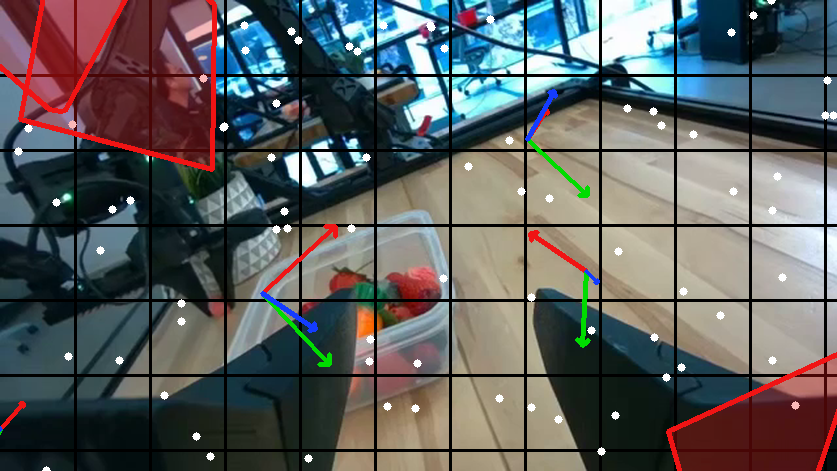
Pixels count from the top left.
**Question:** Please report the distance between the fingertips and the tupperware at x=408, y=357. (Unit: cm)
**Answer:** 20.0 cm

